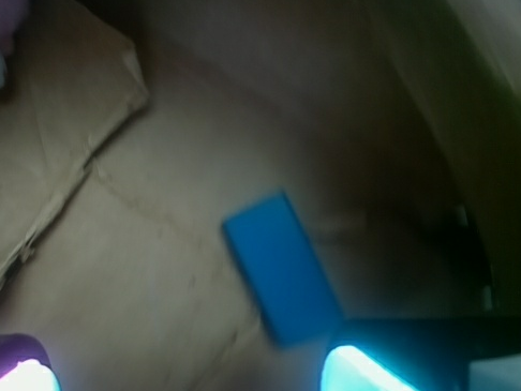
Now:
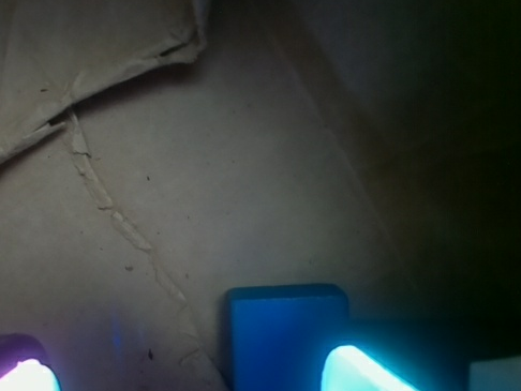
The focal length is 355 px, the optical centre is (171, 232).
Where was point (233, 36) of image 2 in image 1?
[162, 79]
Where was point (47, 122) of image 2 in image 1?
[82, 169]
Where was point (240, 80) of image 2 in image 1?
[177, 101]
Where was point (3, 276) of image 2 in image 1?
[90, 267]
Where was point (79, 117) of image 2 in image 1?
[97, 159]
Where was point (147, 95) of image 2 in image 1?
[129, 132]
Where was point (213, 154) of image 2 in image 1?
[179, 148]
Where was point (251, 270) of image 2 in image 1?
[229, 203]
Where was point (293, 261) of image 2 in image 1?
[250, 188]
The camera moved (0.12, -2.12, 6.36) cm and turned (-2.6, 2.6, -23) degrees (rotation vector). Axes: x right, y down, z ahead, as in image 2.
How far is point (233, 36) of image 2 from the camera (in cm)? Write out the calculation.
Match in image 1: (162, 79)
Lens distortion: small
Without the rotation = (162, 79) rotated by (2.6, -2.6, 23) degrees = (211, 66)
Shift in y = 66 − 36 = 30 px
Pixels from centre = 66 − 232 = -166 px
Depth = (focal length × move down − pixels from centre × move ahead) ÷ shift = (355 × (-2.12) − (-166) × 6.36) ÷ 30 = (-752.6 − (-1055.76)) ÷ 30 = 303.16 ÷ 30 = 10.1 cm
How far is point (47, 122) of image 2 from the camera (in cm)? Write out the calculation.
Match in image 1: (82, 169)
Lens distortion: small
Without the rotation = (82, 169) rotated by (2.6, -2.6, 23) degrees = (100, 118)
Shift in x = 100 − 47 = 53 px
Pixels from centre = 100 − 171 = -71 px
Depth = (focal length × move right − pixels from centre × move ahead) ÷ shift = (355 × 0.12 − (-71) × 6.36) ÷ 53 = (42.6 − (-451.56)) ÷ 53 = 494.16 ÷ 53 = 9.3 cm
